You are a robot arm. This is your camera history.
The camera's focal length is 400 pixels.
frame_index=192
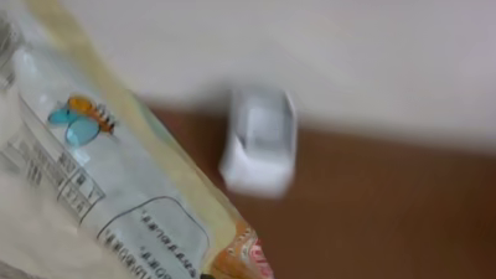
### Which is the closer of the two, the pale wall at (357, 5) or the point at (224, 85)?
the pale wall at (357, 5)

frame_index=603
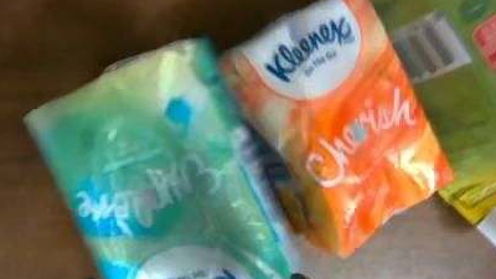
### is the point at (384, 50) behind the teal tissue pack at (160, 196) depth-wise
yes

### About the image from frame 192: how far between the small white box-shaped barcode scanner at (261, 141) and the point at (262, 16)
approximately 16.8 cm

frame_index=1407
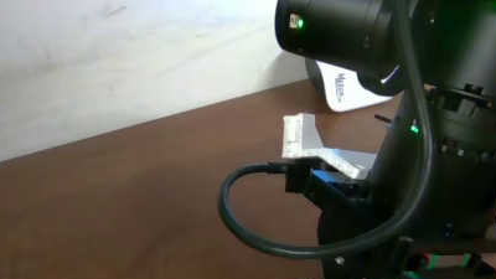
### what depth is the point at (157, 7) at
approximately 56.4 cm

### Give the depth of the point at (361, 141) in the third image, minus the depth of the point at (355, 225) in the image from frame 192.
-16.9 cm

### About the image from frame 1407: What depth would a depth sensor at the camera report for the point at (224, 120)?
approximately 58.0 cm

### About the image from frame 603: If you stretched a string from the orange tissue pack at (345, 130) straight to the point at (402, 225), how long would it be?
approximately 6.5 cm

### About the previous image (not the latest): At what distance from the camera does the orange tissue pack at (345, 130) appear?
approximately 13.0 cm

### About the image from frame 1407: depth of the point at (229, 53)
approximately 61.3 cm

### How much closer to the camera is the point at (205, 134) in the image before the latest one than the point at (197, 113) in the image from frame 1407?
50.2 cm

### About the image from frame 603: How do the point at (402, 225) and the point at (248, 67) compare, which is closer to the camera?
the point at (248, 67)

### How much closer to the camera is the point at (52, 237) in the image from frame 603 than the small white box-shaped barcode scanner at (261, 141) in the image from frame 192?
44.7 cm

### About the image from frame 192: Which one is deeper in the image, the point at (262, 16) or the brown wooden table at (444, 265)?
the brown wooden table at (444, 265)

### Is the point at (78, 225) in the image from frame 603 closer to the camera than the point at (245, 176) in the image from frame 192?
yes

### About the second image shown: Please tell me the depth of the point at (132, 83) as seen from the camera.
approximately 11.2 cm

